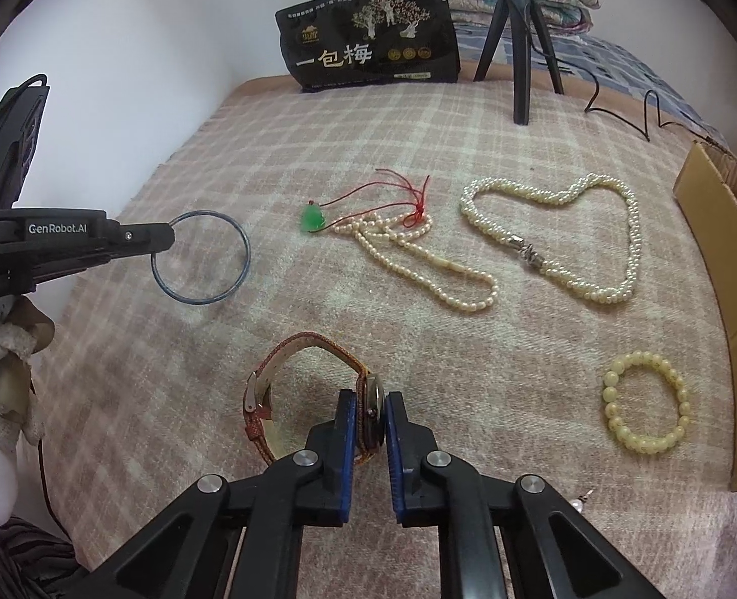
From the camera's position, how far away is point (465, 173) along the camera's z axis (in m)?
0.209

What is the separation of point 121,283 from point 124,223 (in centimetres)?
12.5

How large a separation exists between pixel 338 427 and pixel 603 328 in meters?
0.142

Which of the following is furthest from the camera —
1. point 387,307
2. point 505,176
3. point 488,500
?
point 505,176

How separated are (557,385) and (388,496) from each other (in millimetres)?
93

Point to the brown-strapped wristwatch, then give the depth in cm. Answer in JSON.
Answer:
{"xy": [306, 394], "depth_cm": 14.8}

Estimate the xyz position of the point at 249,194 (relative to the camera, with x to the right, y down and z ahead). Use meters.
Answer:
(-0.106, -0.095, 0.251)

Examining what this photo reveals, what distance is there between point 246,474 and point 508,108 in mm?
389

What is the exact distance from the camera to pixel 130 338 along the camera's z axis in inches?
7.81

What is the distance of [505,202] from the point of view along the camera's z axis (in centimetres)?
18.7

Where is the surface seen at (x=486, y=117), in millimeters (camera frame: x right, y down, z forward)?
(117, -183, 255)

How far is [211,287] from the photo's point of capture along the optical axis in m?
0.201

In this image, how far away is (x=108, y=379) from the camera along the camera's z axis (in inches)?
7.24

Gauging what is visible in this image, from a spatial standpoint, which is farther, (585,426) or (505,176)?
(505,176)

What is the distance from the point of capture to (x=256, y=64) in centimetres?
47.8

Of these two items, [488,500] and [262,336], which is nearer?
[488,500]

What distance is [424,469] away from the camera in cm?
6.9

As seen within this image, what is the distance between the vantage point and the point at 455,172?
0.211m
